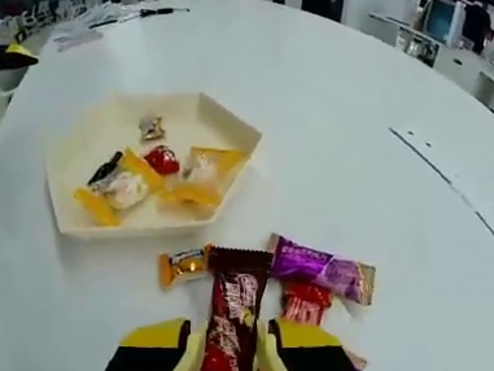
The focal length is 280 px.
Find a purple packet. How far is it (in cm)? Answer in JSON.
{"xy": [320, 266], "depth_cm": 18.4}
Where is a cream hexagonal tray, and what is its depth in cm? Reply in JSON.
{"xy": [100, 130], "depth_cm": 28.9}
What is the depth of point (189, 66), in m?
0.458
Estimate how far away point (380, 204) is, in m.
0.249
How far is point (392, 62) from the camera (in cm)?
61.0
